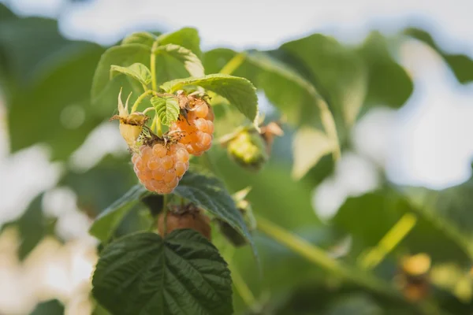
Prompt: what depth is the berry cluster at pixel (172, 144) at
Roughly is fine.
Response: 30 cm.

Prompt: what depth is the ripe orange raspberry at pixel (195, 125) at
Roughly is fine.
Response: 31 cm.

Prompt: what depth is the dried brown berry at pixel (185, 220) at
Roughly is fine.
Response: 34 cm.

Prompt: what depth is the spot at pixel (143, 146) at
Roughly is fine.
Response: 30 cm.

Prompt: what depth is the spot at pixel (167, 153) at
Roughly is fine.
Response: 30 cm.

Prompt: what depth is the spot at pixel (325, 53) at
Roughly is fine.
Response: 51 cm.

